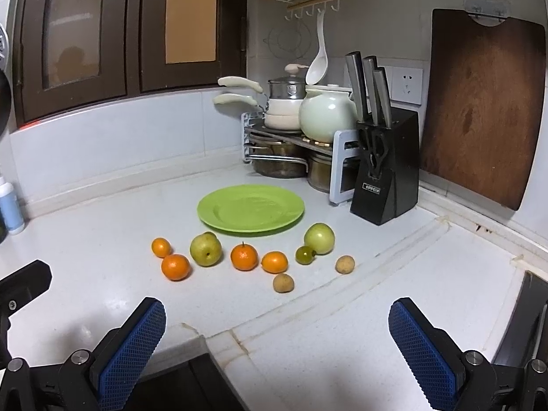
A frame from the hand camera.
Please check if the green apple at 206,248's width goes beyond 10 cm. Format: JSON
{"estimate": false}

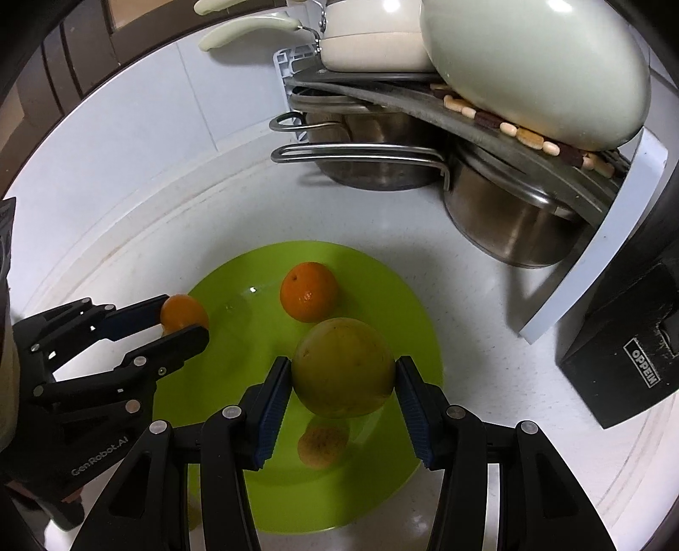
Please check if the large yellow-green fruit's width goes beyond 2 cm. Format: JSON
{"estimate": true}

